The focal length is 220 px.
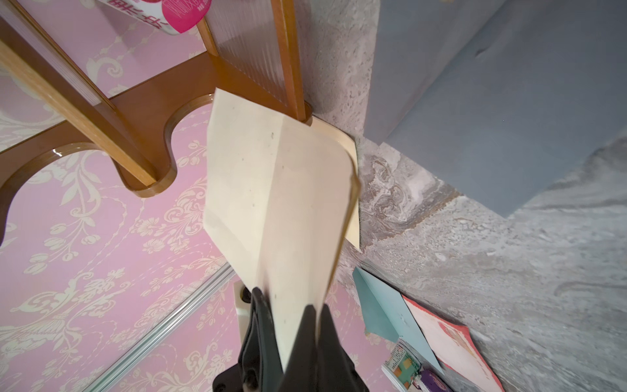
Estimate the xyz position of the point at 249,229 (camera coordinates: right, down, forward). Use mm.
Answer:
(-48, 26, 163)

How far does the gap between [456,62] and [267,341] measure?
6.61 inches

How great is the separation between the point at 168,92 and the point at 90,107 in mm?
121

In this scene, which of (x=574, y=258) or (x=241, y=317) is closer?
(x=574, y=258)

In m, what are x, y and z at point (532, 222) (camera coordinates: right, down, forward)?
(0.127, 0.016, 0.127)

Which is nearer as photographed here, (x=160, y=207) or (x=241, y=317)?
(x=241, y=317)

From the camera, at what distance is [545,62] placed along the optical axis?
0.085m

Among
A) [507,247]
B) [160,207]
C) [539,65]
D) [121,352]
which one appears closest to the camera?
[539,65]

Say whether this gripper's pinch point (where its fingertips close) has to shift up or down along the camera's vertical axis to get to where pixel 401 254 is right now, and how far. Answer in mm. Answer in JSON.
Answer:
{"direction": "down", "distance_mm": 22}

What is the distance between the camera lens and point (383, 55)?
0.443 ft

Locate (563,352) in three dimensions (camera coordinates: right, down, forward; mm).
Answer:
(191, 115, 168)

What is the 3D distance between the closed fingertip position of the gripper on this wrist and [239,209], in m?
0.103

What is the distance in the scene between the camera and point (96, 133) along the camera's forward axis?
14.1 centimetres

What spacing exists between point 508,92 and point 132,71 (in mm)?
418

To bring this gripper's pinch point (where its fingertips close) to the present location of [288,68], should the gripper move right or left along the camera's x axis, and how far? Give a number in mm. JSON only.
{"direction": "left", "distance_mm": 21}

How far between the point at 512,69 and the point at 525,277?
137mm

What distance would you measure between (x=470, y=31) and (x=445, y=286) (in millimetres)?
226

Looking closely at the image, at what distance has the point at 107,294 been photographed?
0.507m

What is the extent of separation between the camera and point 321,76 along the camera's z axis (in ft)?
0.624

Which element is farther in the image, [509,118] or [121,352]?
[121,352]

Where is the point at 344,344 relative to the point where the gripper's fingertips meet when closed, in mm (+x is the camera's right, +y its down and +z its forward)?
(95, 397, 597)

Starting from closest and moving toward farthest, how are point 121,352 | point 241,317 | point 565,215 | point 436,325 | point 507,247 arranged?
1. point 565,215
2. point 507,247
3. point 241,317
4. point 436,325
5. point 121,352

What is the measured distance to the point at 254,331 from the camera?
0.144 meters

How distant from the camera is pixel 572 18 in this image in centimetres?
7.5

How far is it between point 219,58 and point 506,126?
1.000 ft

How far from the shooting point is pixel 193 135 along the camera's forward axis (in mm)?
429

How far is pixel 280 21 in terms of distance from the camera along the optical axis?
15.0cm
